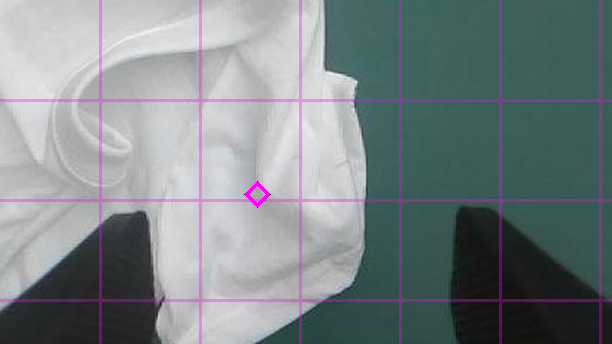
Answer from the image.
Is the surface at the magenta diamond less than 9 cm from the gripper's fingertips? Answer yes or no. No.
